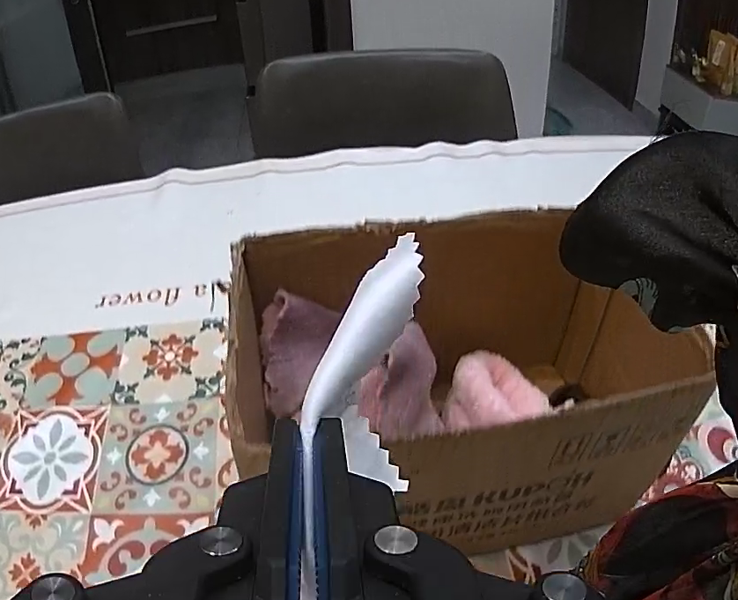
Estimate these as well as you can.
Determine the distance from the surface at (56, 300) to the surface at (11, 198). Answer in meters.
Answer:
The straight-line distance between the surface at (56, 300) and the surface at (11, 198) is 0.315 meters.
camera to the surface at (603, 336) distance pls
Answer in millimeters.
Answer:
The estimated depth of the surface at (603, 336) from the camera is 348 millimeters.
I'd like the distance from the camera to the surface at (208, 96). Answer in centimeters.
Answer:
Relative to the camera, the surface at (208, 96) sits at a depth of 283.9 centimeters.
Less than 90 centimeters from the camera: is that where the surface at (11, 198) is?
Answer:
Yes
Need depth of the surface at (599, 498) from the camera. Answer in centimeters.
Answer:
The depth of the surface at (599, 498) is 28.1 centimeters.
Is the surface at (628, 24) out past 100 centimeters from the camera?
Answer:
Yes
